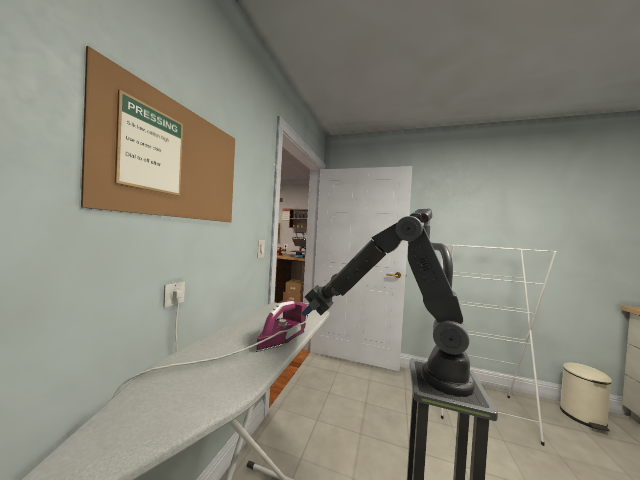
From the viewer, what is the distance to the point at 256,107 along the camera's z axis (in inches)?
53.19

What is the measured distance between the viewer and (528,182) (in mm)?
2056

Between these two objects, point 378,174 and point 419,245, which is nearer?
point 419,245

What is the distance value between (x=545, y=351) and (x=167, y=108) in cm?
314.6

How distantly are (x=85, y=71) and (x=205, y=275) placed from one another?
0.76 metres

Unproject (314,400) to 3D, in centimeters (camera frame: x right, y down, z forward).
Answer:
(-4.4, 127.1, 183.0)

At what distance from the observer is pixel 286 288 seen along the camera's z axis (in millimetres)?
4358

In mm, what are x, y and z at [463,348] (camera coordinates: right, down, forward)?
(381, 288, 614)

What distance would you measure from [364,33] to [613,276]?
2659 millimetres

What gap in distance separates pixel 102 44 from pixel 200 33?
1.466 feet

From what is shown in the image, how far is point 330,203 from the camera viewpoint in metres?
2.48

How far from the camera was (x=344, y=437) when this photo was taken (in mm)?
1508

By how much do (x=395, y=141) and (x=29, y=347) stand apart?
2.69 metres

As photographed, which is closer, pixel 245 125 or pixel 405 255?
pixel 245 125

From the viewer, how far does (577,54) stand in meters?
1.34

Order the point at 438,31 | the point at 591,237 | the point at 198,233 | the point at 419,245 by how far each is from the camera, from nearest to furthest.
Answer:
the point at 419,245 < the point at 198,233 < the point at 438,31 < the point at 591,237

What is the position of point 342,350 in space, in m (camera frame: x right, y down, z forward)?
(0.238, 1.170, 2.447)

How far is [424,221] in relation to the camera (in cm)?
107.1

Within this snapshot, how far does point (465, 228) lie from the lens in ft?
7.24

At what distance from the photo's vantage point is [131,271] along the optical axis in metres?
0.76

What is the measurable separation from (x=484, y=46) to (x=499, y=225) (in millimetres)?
1447

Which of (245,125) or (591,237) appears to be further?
(591,237)

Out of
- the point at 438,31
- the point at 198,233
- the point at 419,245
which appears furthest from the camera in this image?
the point at 438,31
